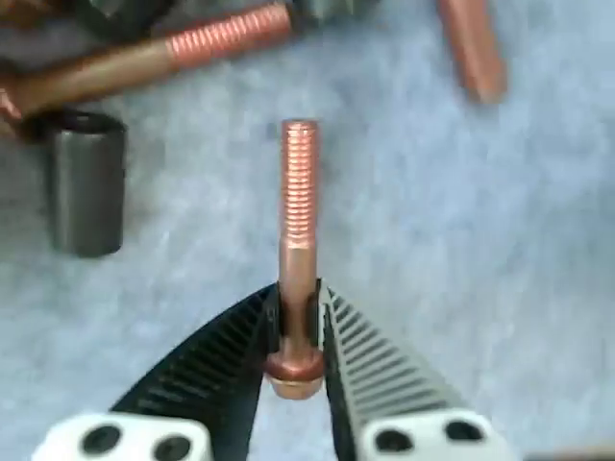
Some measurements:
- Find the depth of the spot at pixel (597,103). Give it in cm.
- 10.5 cm.
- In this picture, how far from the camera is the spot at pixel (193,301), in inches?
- 5.4 in or so.
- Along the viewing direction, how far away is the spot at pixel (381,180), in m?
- 0.118 m.
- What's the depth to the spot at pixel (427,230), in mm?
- Maybe 124 mm.
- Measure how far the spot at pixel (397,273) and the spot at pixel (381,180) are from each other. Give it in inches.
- approx 1.2 in
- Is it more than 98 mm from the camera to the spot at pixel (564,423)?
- yep
